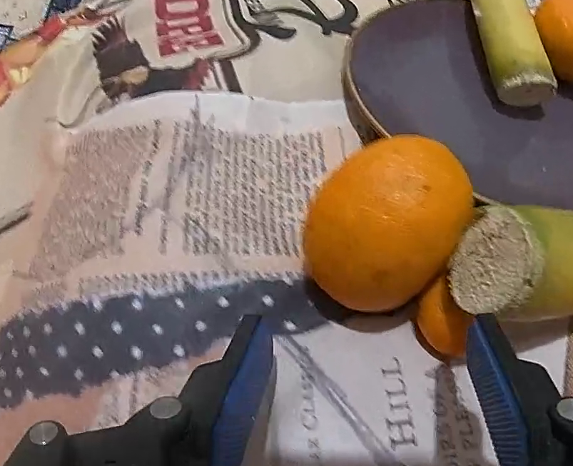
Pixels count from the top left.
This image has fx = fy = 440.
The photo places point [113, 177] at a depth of nineteen centimetres.
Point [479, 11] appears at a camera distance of twenty-two centimetres.
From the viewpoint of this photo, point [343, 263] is thirteen centimetres away.
